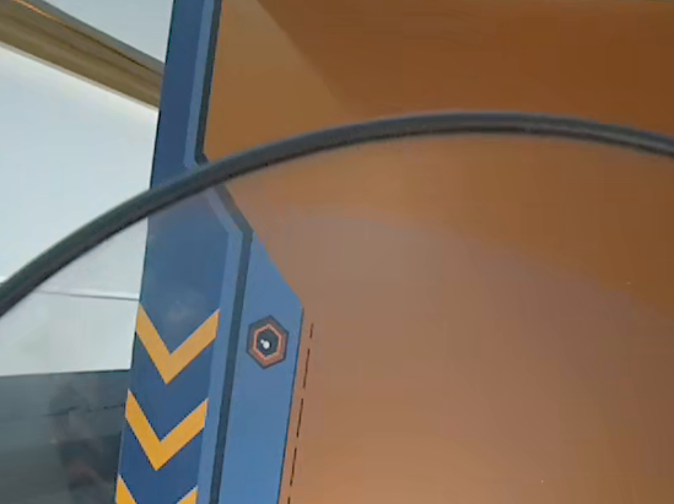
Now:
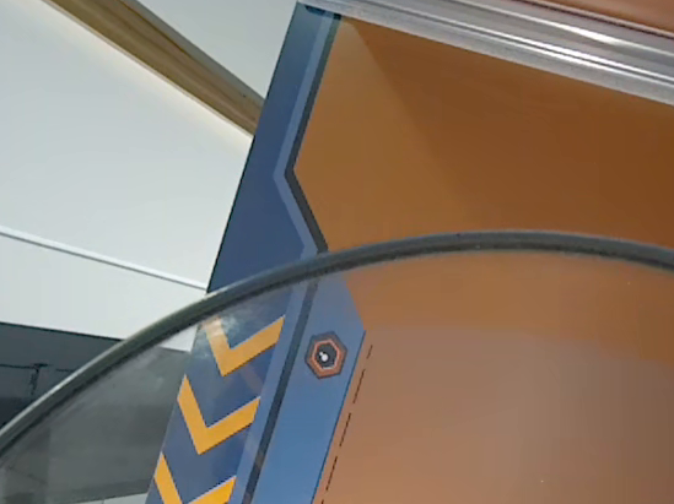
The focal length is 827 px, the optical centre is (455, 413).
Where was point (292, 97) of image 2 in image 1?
[190, 73]
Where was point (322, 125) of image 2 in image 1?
[224, 96]
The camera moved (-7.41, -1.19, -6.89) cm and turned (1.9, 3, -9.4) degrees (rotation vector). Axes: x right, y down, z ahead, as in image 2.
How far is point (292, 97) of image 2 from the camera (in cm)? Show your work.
Match in image 1: (190, 73)
Lens distortion: small, but non-square pixels can throw off triangulation
Depth: about 85.5 cm
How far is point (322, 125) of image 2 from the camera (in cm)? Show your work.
Match in image 1: (224, 96)
Lens distortion: small, but non-square pixels can throw off triangulation
Depth: about 84.6 cm
